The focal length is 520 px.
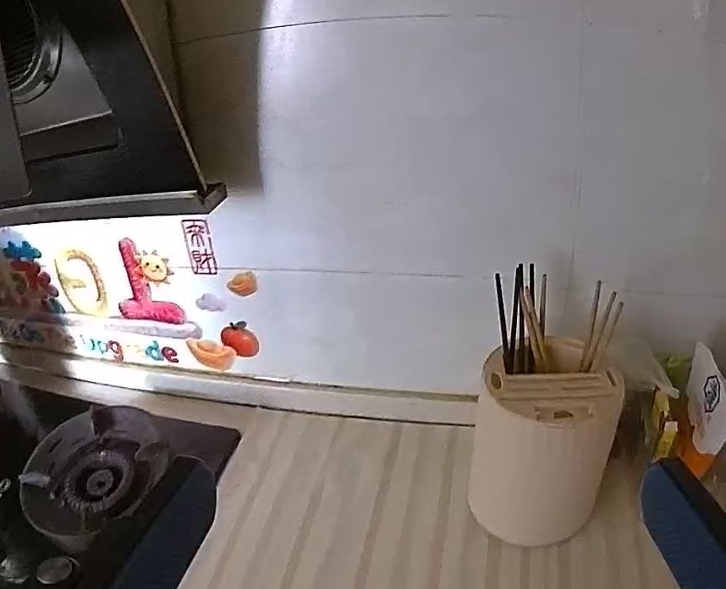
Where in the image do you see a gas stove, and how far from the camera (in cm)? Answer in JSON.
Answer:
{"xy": [83, 479], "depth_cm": 58.5}

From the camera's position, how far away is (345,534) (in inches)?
21.08

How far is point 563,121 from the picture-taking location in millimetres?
447

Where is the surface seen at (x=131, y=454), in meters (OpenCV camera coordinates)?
(-0.311, 0.206, 0.614)

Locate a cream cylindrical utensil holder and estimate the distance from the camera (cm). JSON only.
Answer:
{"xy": [544, 452], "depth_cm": 41.0}

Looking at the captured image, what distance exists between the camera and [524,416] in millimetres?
406

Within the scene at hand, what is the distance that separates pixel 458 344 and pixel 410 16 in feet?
1.230

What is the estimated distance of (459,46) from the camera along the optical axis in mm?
435

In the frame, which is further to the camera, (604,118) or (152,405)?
(152,405)

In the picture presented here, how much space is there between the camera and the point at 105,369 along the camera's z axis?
0.783m

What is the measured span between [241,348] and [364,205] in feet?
0.925

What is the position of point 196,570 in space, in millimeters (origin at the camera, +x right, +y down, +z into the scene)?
(-194, 304, 498)

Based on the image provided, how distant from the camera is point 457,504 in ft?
1.828

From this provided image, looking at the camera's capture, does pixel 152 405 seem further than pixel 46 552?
Yes

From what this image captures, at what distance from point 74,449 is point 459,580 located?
0.530 metres

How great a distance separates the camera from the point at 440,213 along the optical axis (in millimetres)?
531

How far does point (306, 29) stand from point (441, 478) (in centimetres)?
52.2

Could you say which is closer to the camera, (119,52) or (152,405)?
(119,52)

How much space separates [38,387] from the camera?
79.0cm
